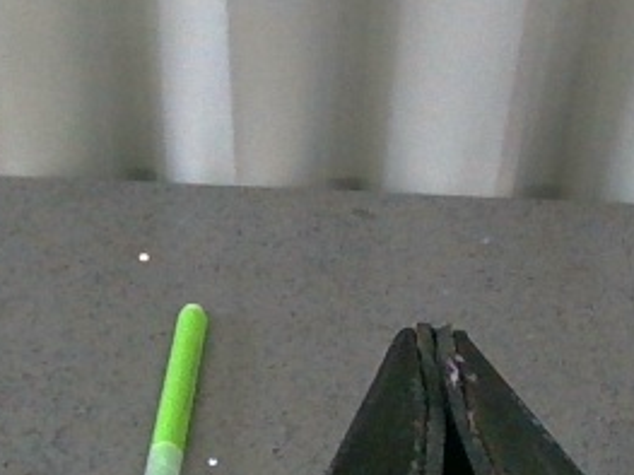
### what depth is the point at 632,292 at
Around 56.8 centimetres

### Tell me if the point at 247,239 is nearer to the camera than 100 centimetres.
Yes

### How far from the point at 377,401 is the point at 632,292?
Around 51.6 centimetres

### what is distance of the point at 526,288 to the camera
Around 56.7 centimetres

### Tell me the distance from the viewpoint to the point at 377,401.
Around 8.5 centimetres

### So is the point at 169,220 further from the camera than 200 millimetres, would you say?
Yes

